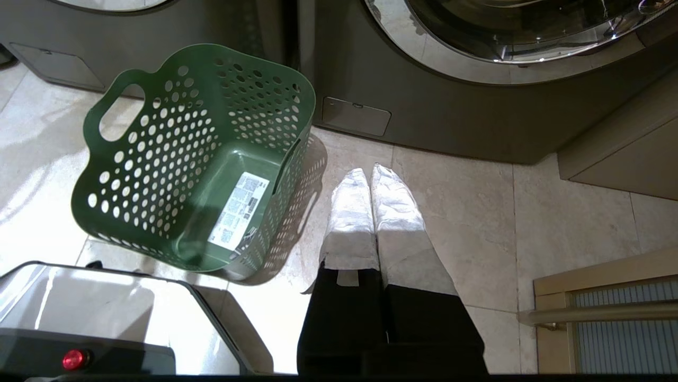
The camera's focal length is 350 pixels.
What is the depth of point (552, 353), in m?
0.72
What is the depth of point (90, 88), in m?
0.93
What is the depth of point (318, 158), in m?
0.91
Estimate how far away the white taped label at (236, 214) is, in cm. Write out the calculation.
Physical span ~ 19.1 cm
Edges: (221, 246), (256, 176)
Apparent span = sqrt((256 - 221)**2 + (246 - 176)**2) = 78 px
Distance from the camera = focal length * physical span / apparent span = 350 * 19.1 / 78 = 85.7 cm
